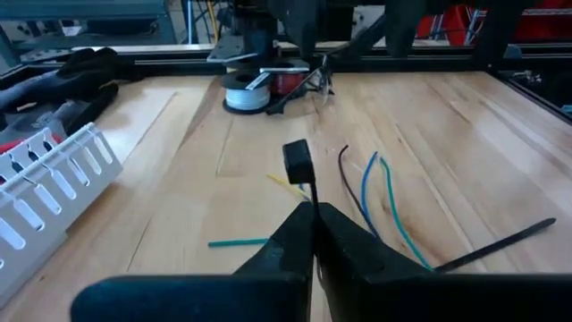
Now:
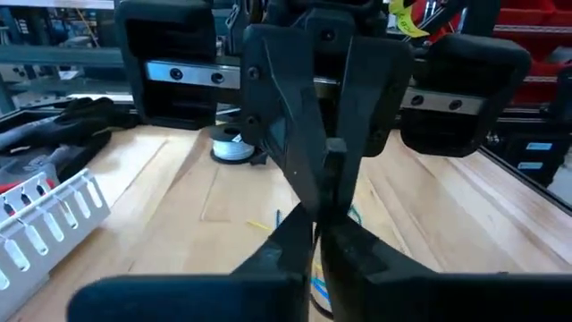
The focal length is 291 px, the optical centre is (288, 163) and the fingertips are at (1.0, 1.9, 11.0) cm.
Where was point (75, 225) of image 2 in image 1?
[87, 183]
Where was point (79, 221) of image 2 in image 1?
[90, 178]
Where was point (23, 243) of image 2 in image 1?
[34, 202]
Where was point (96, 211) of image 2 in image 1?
[108, 167]
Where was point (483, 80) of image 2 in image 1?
out of view
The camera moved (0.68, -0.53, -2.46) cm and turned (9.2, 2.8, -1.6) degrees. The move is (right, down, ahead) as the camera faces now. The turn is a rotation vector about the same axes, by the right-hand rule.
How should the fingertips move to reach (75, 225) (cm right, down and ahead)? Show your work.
In image 1: (87, 183)
Lens distortion: small
With the camera's turn undone = (87, 183) rotated by (-9.2, -2.8, 1.6) degrees = (59, 226)
Shift in x = 59 - 75 = -16 px
Pixels from centre = 59 - 288 = -229 px
Depth = (focal length · move right - pixels from centre · move ahead) / shift = (291 · 0.68 - (-229) · (-2.46)) / (-16) = (197.88 - 563.34) / (-16) = -365.46 / (-16) = 22.8 cm
Right of the camera ≈ -17.0 cm
Down from the camera ≈ 4.9 cm
Offset = (right, down, depth) - fingertips = (-17.0, 4.9, 22.8) - (1.0, 1.9, 11.0) = (-18.0, 3.0, 11.8) cm
Between the fingers? no
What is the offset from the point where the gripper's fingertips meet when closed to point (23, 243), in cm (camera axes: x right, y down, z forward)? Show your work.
In image 1: (34, 202)
Lens distortion: small
With the camera's turn undone = (34, 202) rotated by (-9.2, -2.8, 1.6) degrees = (-4, 246)
Shift in x = -4 - 23 = -27 px
Pixels from centre = -4 - 288 = -292 px
Depth = (focal length · move right - pixels from centre · move ahead) / shift = (291 · 0.68 - (-292) · (-2.46)) / (-27) = (197.88 - 718.32) / (-27) = -520.44 / (-27) = 19.3 cm
Right of the camera ≈ -17.8 cm
Down from the camera ≈ 5.4 cm
Offset = (right, down, depth) - fingertips = (-17.8, 5.4, 19.3) - (1.0, 1.9, 11.0) = (-18.8, 3.5, 8.3) cm
Between the fingers? no
